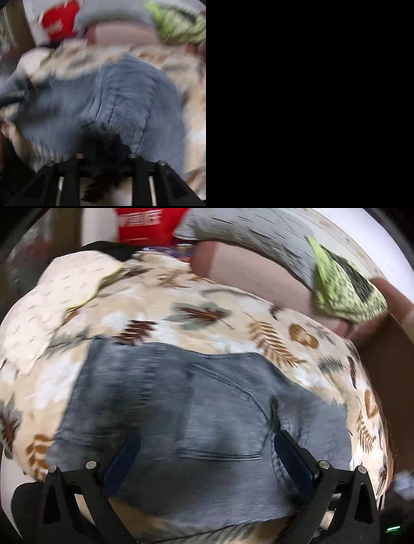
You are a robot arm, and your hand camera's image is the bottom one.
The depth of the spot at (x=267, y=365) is 25.7 centimeters.
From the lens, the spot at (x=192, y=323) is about 29.9 centimeters away.
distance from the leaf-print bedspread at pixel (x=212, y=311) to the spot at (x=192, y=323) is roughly 7.6 centimeters
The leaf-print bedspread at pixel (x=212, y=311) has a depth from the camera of 34.1 centimeters.
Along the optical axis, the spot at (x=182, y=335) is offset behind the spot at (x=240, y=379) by 3.6 centimeters.
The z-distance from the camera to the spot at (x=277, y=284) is 47.7 centimeters.
